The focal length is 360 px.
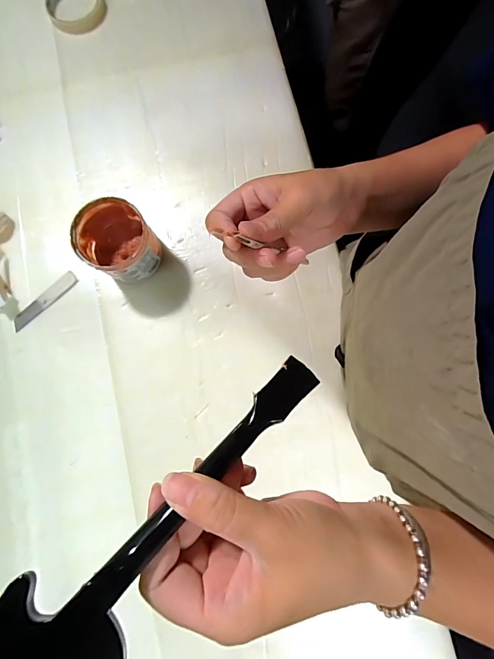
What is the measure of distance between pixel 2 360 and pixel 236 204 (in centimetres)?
40.5

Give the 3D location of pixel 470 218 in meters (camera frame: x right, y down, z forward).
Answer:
(0.117, -0.058, 0.182)

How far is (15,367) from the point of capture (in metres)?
0.480

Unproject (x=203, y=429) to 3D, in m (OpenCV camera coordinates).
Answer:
(-0.054, 0.126, 0.468)

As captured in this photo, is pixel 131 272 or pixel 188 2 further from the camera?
pixel 188 2

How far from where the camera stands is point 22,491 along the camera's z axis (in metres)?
0.472

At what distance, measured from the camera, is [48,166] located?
0.525 meters

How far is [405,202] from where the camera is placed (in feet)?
0.965

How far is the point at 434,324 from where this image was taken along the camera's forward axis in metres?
0.195

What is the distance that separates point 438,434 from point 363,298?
0.368 ft

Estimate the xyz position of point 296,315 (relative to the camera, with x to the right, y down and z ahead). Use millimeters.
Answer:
(68, -20, 483)

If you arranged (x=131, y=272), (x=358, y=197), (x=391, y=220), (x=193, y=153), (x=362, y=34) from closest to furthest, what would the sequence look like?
(x=358, y=197)
(x=391, y=220)
(x=131, y=272)
(x=193, y=153)
(x=362, y=34)

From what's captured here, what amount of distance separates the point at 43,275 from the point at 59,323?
7.4 centimetres

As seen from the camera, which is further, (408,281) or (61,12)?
(61,12)

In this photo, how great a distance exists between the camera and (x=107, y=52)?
20.91 inches

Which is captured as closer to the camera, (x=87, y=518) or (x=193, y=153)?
(x=87, y=518)

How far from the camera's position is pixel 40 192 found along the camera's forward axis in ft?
1.707

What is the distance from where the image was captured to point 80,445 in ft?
1.533

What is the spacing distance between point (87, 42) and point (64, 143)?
0.173 m

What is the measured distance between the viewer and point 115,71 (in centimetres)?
53.1

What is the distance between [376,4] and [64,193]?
1.912 ft

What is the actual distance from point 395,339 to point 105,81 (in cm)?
57.8

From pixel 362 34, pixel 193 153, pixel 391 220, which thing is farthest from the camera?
pixel 362 34
